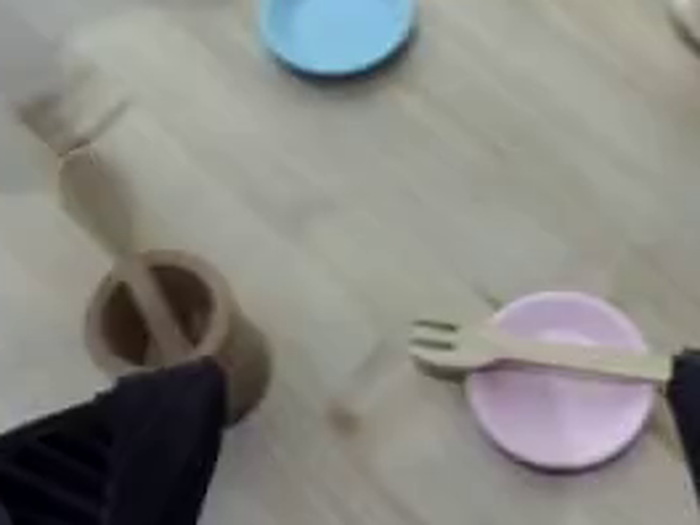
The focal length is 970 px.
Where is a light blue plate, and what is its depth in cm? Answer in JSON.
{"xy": [338, 14], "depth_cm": 50.6}
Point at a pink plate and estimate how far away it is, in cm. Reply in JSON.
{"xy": [563, 420], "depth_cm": 41.1}
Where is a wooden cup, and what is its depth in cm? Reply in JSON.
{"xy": [226, 338], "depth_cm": 37.8}
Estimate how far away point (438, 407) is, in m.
0.421
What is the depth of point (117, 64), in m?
0.500
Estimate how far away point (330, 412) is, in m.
0.421
